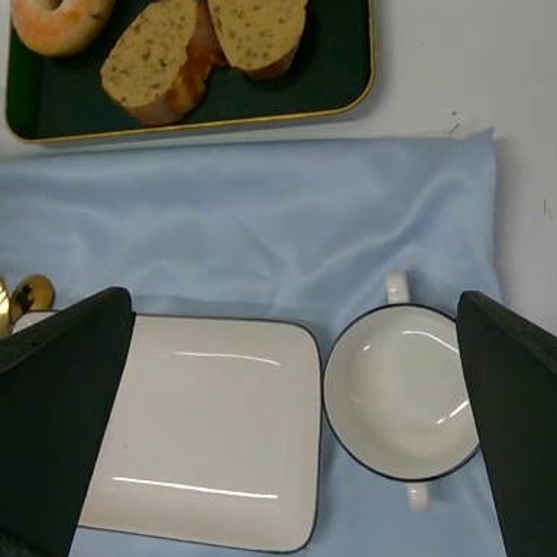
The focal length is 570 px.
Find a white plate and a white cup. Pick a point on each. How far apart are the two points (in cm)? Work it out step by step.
White plate: at (209, 457), depth: about 39.9 cm
White cup: at (395, 394), depth: about 37.8 cm
Difference in the image plane: about 13.8 cm
Depth difference = 39.9 - 37.8 = 2.1 cm
Total distance = sqrt(difference in the image plane^2 + depth difference^2) = sqrt(13.8^2 + 2.1^2) = 14.0 cm
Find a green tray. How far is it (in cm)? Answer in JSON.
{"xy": [58, 103], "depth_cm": 48.8}
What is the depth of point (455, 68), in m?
0.415
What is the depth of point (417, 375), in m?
0.373
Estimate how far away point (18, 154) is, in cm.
49.2
